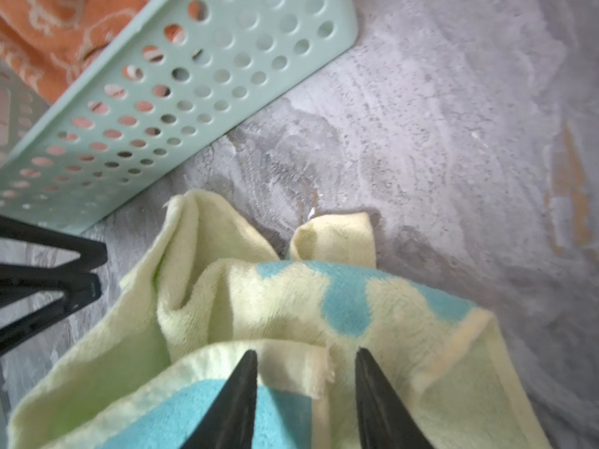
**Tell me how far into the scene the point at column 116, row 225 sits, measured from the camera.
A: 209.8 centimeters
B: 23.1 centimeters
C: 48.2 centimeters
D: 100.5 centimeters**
B

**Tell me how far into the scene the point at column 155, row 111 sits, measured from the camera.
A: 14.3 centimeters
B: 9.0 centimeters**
A

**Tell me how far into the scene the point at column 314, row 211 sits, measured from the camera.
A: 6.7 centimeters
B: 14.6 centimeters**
B

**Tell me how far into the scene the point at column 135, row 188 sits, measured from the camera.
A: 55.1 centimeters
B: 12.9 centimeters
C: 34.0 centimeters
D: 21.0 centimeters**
D

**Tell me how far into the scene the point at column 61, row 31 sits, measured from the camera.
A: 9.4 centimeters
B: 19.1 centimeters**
B

